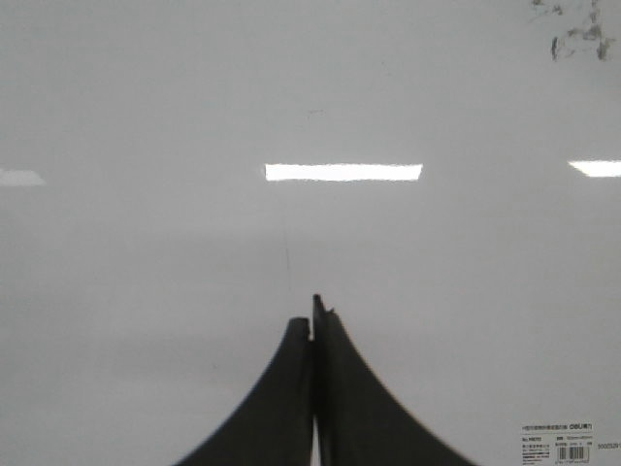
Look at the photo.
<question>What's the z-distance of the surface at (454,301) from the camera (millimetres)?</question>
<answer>318 mm</answer>
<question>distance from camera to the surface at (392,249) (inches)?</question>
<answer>12.4 in</answer>
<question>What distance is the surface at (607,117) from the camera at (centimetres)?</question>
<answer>31.3 cm</answer>
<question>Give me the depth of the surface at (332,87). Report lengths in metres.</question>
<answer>0.308 m</answer>
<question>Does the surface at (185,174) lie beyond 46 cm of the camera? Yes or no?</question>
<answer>No</answer>
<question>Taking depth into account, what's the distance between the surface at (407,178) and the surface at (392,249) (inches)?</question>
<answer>1.9 in</answer>
